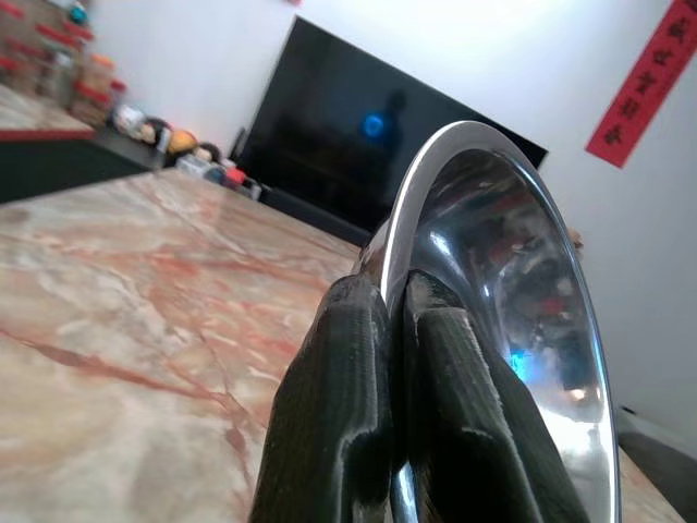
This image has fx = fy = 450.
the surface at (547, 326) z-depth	8.0 in
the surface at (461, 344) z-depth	2.6 in
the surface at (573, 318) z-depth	7.9 in
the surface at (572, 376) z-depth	7.8 in
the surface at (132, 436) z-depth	11.1 in
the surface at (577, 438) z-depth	7.5 in
